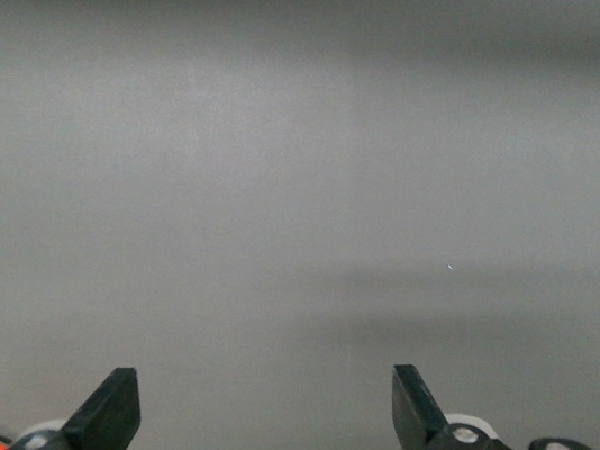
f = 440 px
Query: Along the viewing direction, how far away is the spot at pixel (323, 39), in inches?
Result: The depth is 22.1 in.
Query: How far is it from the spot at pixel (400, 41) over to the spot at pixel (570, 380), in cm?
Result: Close to 52.9 cm.
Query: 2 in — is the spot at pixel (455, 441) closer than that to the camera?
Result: Nope.
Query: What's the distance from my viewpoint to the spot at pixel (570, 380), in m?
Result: I'd say 0.619 m.
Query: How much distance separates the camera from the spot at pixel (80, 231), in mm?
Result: 586 mm, roughly.
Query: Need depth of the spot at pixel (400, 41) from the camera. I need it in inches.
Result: Depth: 22.2 in.
